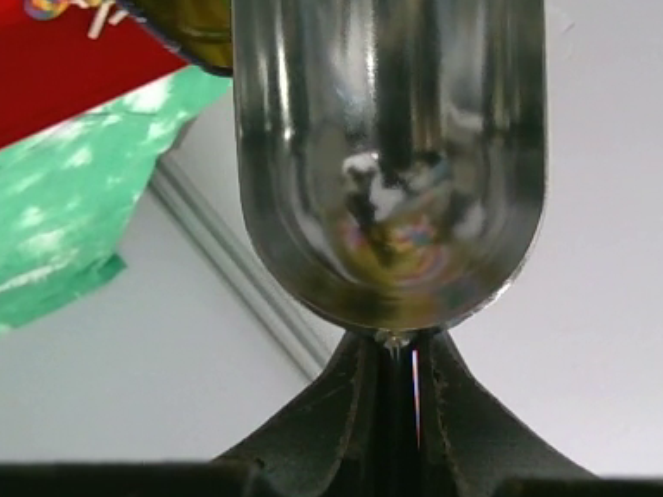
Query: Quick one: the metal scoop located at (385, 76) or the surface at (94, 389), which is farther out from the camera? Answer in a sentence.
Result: The surface at (94, 389) is deeper.
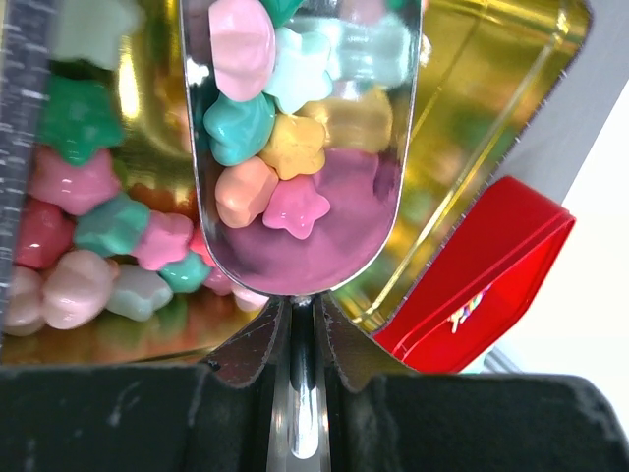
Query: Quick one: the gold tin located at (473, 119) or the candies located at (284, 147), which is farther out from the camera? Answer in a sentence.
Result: The gold tin is deeper.
